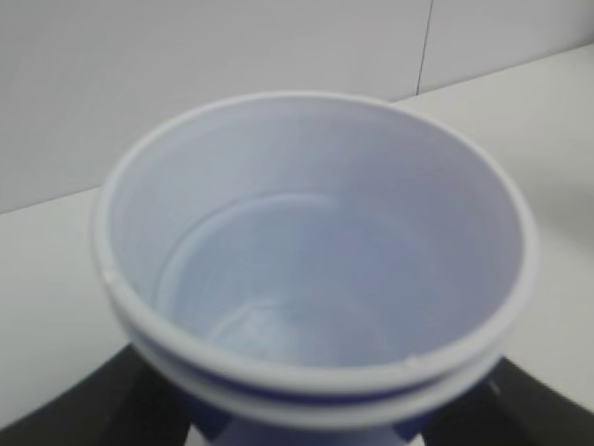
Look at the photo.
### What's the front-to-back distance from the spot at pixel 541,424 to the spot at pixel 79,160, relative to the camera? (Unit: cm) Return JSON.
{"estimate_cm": 24.5}

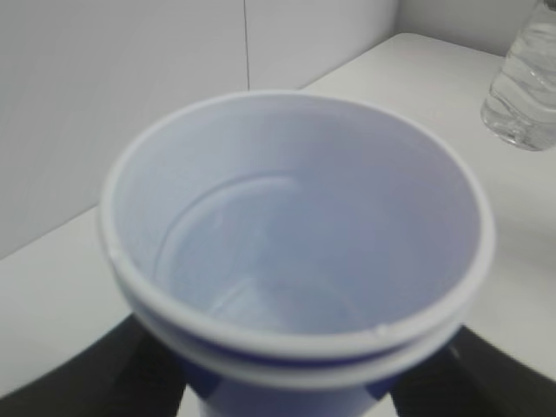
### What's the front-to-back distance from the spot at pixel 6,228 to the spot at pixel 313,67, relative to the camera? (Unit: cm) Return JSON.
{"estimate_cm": 24.6}

